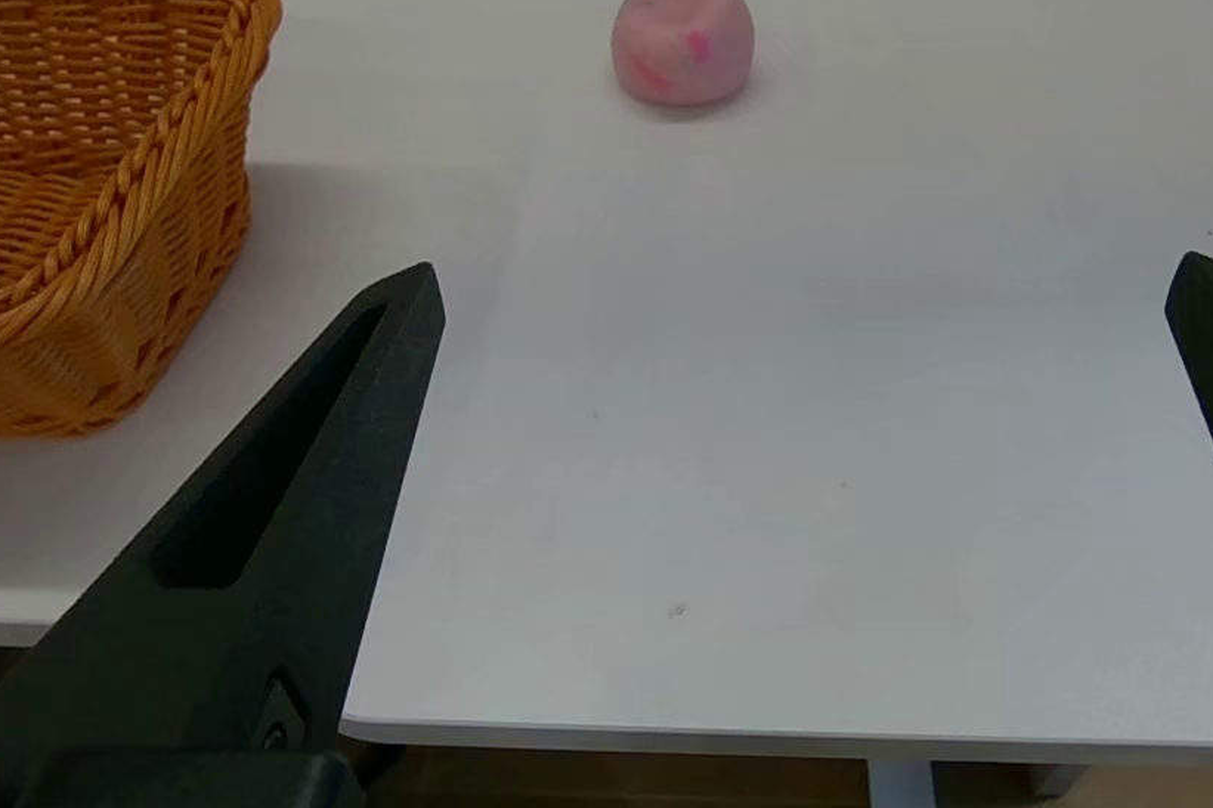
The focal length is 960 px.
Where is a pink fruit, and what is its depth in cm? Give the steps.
Position in the image: (684, 22)
Endpoints: (612, 38), (754, 38)
Size in pixels = 754 - 612 = 142 px
True size ≈ 6.0 cm
Depth = focal length · true size / size in pixels = 960 · 6.0 / 142 = 40.6 cm
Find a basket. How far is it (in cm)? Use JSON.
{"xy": [8, 92], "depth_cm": 36.2}
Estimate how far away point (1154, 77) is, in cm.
42.5
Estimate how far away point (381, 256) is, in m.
0.34
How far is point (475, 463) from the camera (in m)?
0.28
